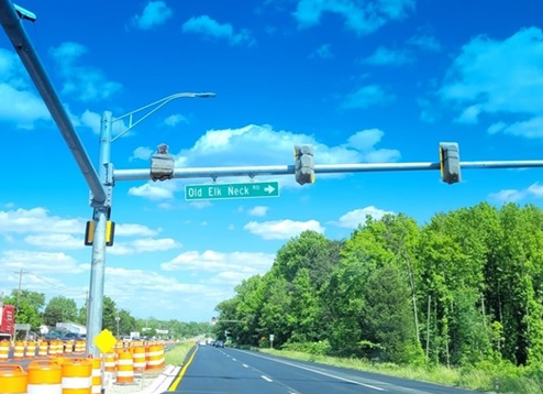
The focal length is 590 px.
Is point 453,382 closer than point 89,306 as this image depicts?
No

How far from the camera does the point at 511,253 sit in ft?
233

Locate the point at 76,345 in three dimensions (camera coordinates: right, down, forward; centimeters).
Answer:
(-1736, 1316, 5213)

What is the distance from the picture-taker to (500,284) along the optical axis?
74.9 metres

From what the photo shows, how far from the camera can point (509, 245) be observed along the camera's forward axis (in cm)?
7122

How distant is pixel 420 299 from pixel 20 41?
221 feet

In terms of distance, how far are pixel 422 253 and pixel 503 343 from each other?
15890 millimetres

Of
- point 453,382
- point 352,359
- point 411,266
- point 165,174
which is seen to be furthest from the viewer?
point 411,266

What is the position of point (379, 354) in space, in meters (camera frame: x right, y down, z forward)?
(10.70, 15.61, 58.83)

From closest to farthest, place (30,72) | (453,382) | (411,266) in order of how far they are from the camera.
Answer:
(30,72)
(453,382)
(411,266)

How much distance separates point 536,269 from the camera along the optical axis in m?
66.7

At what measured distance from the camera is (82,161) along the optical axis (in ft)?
42.9

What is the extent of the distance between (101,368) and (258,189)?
6.35 m

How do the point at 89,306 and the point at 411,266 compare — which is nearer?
the point at 89,306

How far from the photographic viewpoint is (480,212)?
2919 inches

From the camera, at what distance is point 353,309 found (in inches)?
2390

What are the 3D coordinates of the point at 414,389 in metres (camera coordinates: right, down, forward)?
(5.39, 7.21, 22.36)

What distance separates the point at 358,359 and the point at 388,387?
1419 inches

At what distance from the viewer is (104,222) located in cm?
1622

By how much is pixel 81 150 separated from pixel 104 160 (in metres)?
4.08

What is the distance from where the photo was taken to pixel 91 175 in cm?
1412

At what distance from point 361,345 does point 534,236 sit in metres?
24.7

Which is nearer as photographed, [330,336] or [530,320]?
[530,320]
